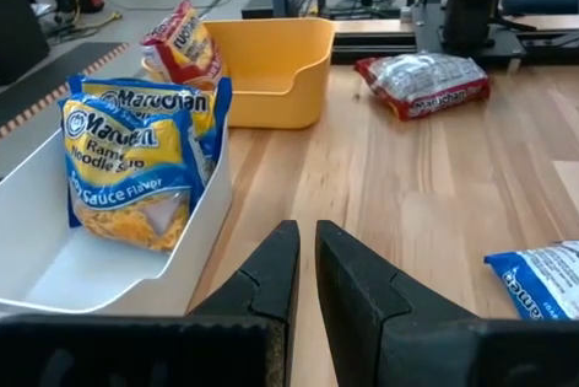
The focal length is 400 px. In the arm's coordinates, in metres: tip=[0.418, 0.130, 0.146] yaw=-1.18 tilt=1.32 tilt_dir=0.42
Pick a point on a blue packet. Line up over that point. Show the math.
Blue packet: at (140, 164)
Where the gripper would land: below the image
Offset right in the image ~ -0.111 m
Offset up in the image ~ 0.153 m
Image right, in the arm's axes = (cos(yaw), sin(yaw)) = (cos(-1.18), sin(-1.18)) = (0.381, -0.925)
Image up, in the arm's axes = (-sin(yaw), cos(yaw)) = (0.925, 0.381)
Move = offset right * image right + offset up * image up = -0.111 * (0.381, -0.925) + 0.153 * (0.925, 0.381) = (0.099, 0.161) m
Goal = tip + move = (0.418, 0.130) + (0.099, 0.161) = (0.517, 0.291) m
Length of the move = sqrt(0.099**2 + 0.161**2) = 0.189 m
Lined up to begin with (within 0.02 m)? 0.189 >= 0.02, so no
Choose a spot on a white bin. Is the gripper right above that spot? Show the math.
White bin: at (38, 241)
Where the gripper would land: below the image
Offset right in the image ~ -0.207 m
Offset up in the image ~ 0.140 m
Image right, in the arm's axes = (cos(yaw), sin(yaw)) = (cos(-1.18), sin(-1.18)) = (0.381, -0.925)
Image up, in the arm's axes = (-sin(yaw), cos(yaw)) = (0.925, 0.381)
Move = offset right * image right + offset up * image up = -0.207 * (0.381, -0.925) + 0.140 * (0.925, 0.381) = (0.051, 0.245) m
Goal = tip + move = (0.418, 0.130) + (0.051, 0.245) = (0.469, 0.375) m
Length of the move = sqrt(0.051**2 + 0.245**2) = 0.250 m
Lined up (within 0.02 m)? 0.250 >= 0.02, so no
